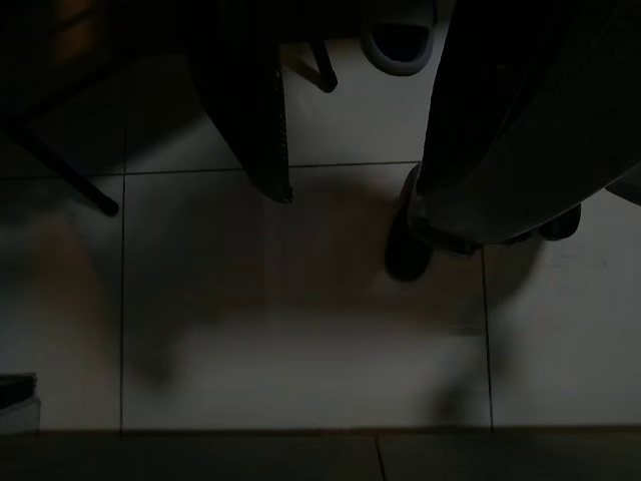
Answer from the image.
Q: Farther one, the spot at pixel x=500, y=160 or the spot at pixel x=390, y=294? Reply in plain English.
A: It would be the spot at pixel x=390, y=294.
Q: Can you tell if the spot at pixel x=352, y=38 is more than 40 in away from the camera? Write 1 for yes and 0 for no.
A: 0
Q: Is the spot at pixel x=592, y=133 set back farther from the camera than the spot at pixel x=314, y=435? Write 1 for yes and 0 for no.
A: 0
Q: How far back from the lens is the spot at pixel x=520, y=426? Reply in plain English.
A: Around 21.9 in.
